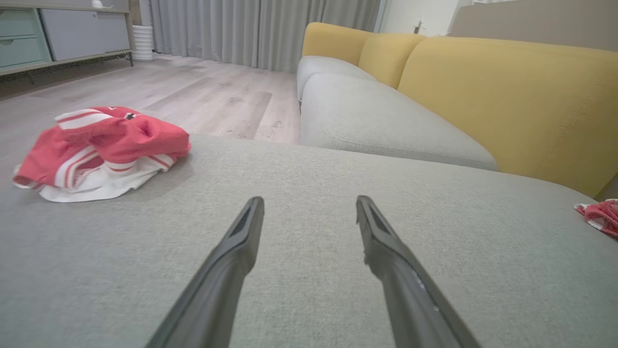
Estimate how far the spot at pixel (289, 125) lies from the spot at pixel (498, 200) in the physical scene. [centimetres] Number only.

137.2

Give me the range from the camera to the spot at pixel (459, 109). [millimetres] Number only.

954

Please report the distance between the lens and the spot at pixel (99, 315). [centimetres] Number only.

16.0

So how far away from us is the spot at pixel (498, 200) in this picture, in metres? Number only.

0.366

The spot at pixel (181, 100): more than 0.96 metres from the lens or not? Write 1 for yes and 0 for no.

1

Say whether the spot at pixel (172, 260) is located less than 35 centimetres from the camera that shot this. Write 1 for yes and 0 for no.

1

